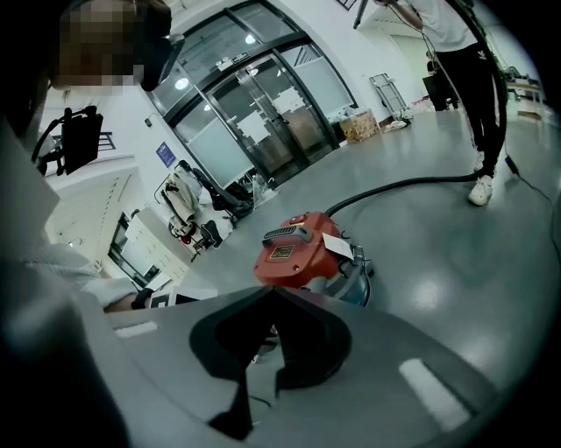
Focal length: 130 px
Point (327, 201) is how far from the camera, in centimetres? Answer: The camera is 118.8 cm from point (327, 201).
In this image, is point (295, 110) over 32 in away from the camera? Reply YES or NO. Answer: YES
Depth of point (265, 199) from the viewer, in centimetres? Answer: Depth: 231.7 cm.
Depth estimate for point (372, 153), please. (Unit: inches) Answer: That's 53.5 in.
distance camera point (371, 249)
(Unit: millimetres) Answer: Somewhere near 592 mm.
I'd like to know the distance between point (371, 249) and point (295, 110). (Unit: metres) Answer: Straight line: 2.635 m.
